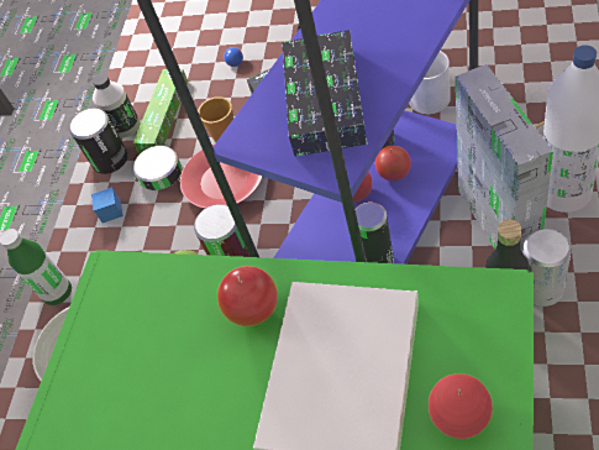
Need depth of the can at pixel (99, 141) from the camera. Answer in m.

1.43

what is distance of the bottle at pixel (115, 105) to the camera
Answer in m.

1.49

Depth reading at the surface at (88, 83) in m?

2.82

